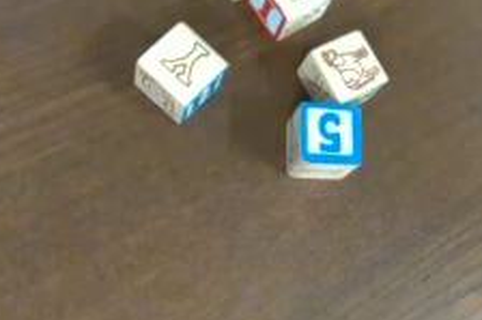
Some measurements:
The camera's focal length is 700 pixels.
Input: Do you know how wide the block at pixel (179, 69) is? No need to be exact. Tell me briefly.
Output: Somewhere near 0.04 metres.
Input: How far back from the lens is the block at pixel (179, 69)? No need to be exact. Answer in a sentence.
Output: It's roughly 0.32 metres from the lens.
